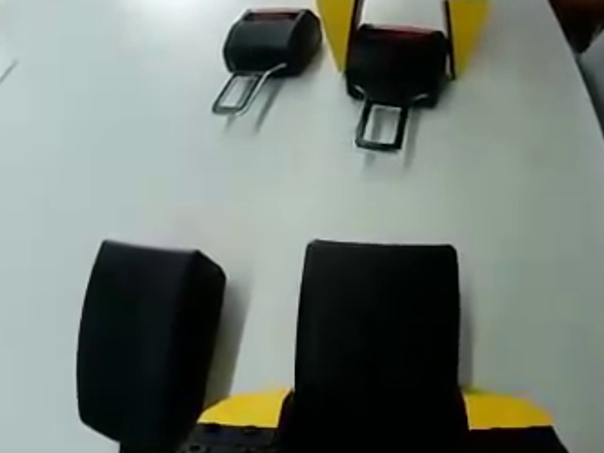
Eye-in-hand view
> Between the point at (241, 353) and the point at (377, 135), which is further from where the shot was taken?
It would be the point at (377, 135).
> From the camera, how far is the point at (479, 286)?
The depth is 5.1 inches.
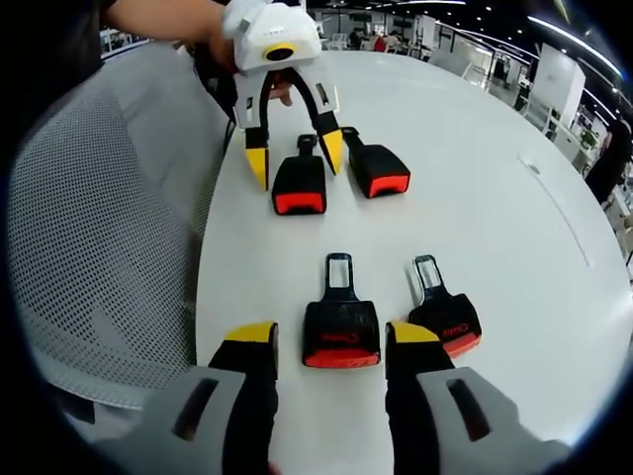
> Between the point at (495, 311) and the point at (407, 136), which is further from where the shot was taken?
It would be the point at (407, 136).
> From the camera, how far is the point at (327, 312)?
The depth is 5.3 inches.
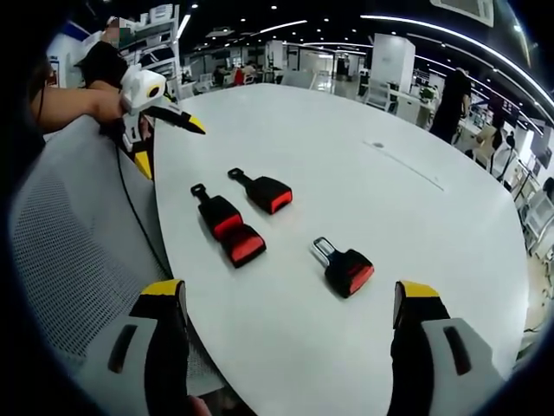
> Between the point at (400, 165) and the point at (265, 270), which is further from where the shot was taken?
It would be the point at (400, 165).
> From the camera, how far is the point at (226, 106)?
The depth is 33.4 inches.
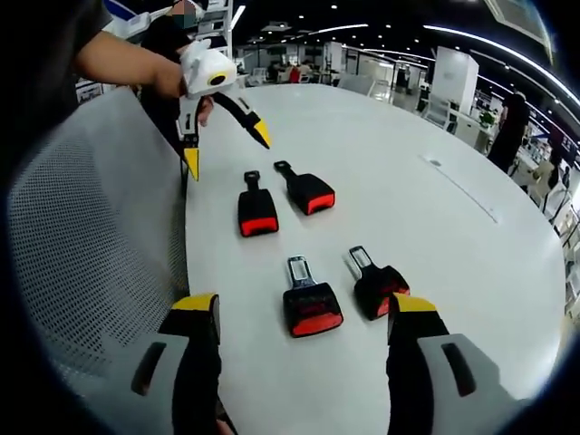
> Between the point at (180, 120) and the point at (300, 325), which is further from where the shot was taken?
It would be the point at (180, 120).
> From the camera, how far is the point at (268, 270)?
The depth is 8.3 inches.
